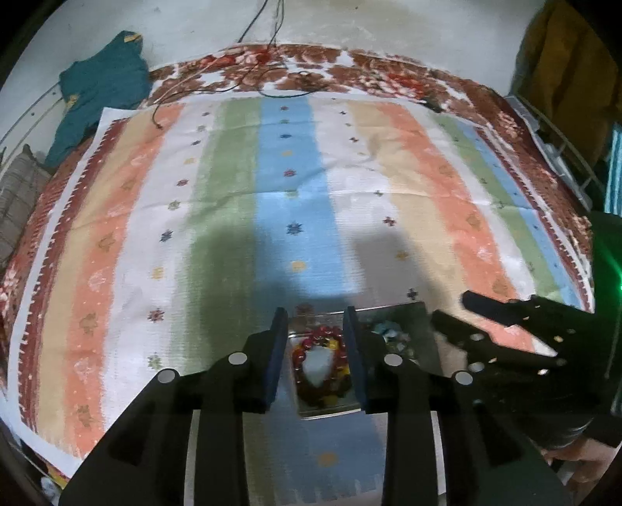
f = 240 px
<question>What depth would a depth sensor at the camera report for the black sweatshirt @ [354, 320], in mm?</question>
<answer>no black sweatshirt visible</answer>
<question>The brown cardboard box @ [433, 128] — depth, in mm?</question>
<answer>brown cardboard box not found</answer>
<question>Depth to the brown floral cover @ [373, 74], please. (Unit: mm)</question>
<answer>647</answer>
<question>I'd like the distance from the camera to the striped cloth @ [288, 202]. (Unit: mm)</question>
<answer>351</answer>
